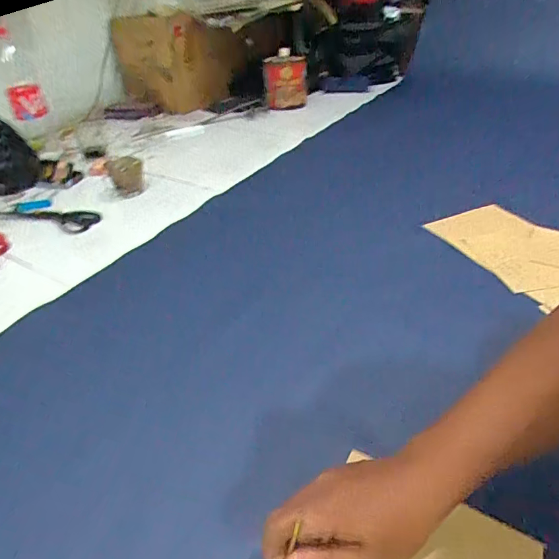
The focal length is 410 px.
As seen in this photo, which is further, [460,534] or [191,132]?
[191,132]

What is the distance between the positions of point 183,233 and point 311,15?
120.9cm

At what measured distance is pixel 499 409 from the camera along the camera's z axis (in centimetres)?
31.6

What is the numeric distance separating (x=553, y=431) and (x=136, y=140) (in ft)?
3.742

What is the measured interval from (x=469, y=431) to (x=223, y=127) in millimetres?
1180

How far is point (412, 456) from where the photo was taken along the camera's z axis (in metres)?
0.312

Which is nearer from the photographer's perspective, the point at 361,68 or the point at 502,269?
the point at 502,269

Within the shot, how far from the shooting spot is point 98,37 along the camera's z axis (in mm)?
1203

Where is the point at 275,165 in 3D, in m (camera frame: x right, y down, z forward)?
(-0.011, -0.289, 1.054)

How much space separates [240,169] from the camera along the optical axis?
1427 millimetres

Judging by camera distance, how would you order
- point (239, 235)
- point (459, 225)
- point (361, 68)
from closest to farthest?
point (459, 225) → point (239, 235) → point (361, 68)

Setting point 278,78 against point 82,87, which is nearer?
point 82,87

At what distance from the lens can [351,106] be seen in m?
1.617

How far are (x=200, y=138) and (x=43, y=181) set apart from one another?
483 millimetres

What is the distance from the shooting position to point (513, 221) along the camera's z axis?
78.6cm

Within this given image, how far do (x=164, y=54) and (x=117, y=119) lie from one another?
10.24 inches

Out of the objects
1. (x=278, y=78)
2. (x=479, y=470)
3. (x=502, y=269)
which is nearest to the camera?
(x=479, y=470)

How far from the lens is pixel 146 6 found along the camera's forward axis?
1.420 metres

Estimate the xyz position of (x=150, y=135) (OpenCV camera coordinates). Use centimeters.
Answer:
(-36.7, -40.7, 116.9)

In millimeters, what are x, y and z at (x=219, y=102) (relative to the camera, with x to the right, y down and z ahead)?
(-222, -651, 1526)

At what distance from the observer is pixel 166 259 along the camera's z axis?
79.6 centimetres

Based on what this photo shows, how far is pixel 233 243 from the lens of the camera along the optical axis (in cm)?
86.9

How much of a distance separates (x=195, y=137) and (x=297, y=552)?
1145mm
